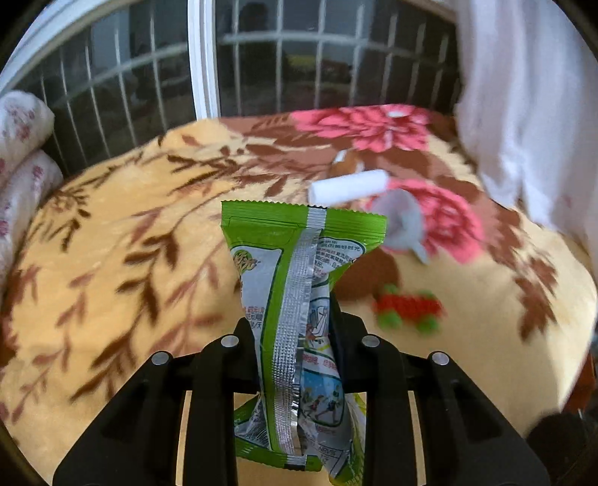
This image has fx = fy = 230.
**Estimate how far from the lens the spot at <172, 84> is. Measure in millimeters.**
437 mm

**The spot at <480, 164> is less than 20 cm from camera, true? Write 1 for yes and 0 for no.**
0

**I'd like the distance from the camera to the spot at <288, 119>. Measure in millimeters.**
473 mm

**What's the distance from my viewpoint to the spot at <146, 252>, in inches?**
8.7 in

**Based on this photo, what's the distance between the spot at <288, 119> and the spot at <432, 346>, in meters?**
0.501 m

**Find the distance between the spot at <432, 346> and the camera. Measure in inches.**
6.7 in

